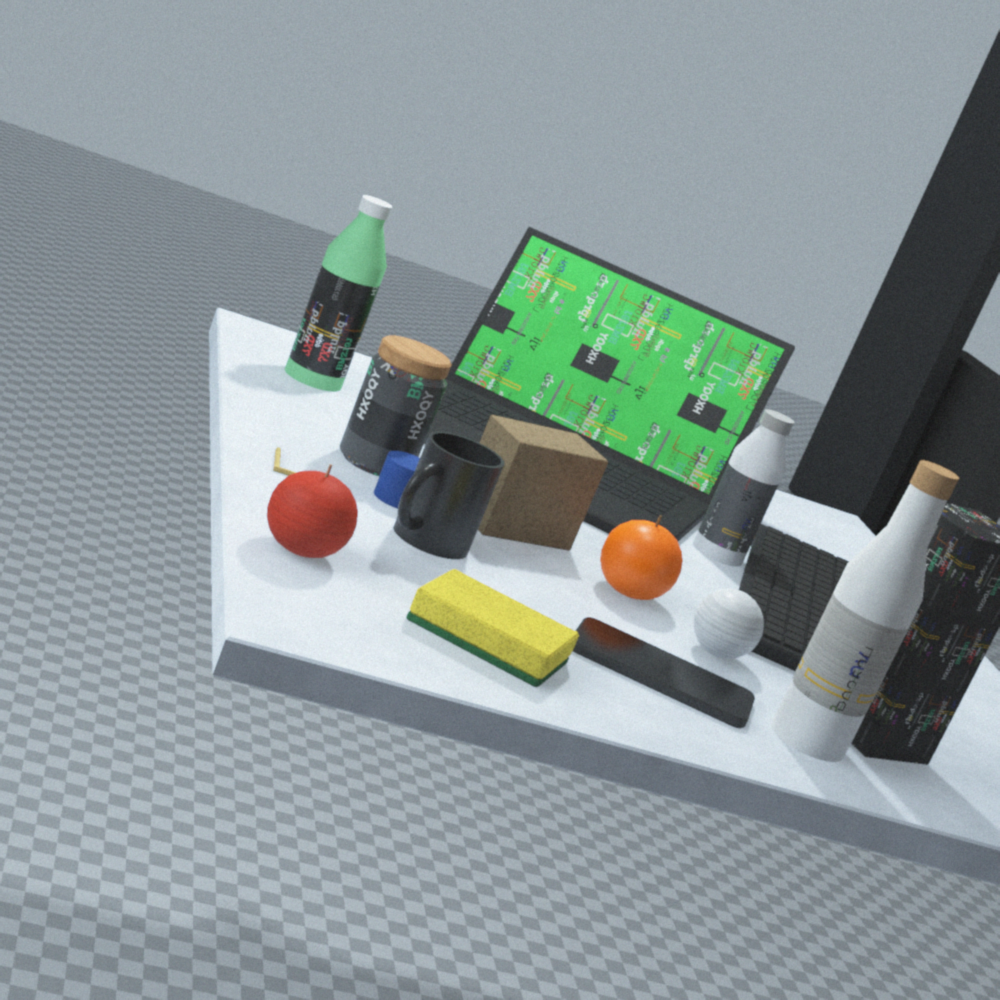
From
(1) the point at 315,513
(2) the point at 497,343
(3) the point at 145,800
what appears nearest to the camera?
(1) the point at 315,513

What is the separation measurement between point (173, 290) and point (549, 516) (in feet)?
10.60

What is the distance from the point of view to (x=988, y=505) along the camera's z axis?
4331 mm

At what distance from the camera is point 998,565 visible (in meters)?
1.30

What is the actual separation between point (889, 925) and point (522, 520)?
1.50 m

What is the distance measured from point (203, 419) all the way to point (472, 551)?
7.710ft

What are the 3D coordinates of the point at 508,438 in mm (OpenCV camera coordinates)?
(7, -52, 1462)

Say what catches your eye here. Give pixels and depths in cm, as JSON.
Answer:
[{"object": "mug", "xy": [447, 495], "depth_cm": 136.8}, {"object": "laptop", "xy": [615, 378], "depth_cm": 183.9}]

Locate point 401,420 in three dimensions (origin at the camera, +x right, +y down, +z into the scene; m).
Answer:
(-0.085, -0.068, 1.491)

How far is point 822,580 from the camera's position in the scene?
65.82 inches

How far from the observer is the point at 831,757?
1.29 meters

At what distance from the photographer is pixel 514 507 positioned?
1.47 metres

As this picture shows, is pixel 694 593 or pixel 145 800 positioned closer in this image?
pixel 694 593

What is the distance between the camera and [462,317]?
555.4 cm

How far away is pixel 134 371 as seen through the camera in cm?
380.9

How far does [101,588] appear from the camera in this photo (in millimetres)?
2749

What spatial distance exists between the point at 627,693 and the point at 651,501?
1.559 ft

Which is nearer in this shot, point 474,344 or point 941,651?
point 941,651
